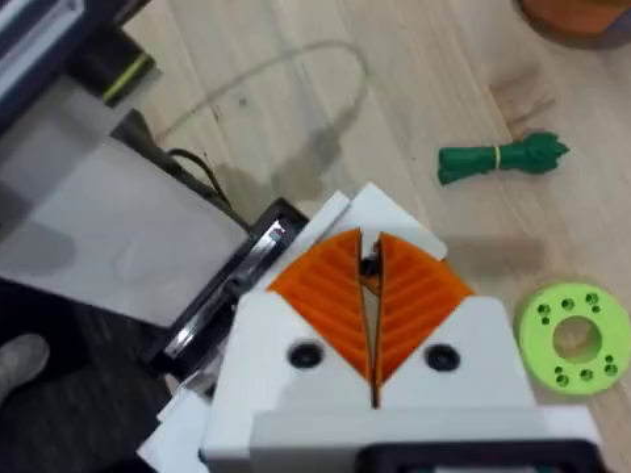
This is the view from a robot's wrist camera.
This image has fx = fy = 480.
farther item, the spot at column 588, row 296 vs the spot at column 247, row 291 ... spot at column 588, row 296
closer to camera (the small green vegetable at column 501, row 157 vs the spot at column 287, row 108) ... small green vegetable at column 501, row 157
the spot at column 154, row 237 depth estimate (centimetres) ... 19.0
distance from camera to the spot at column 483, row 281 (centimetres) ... 39.2
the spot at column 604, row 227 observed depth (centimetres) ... 37.6
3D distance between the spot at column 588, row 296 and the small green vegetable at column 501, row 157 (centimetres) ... 13.2
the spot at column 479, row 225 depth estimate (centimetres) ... 39.3
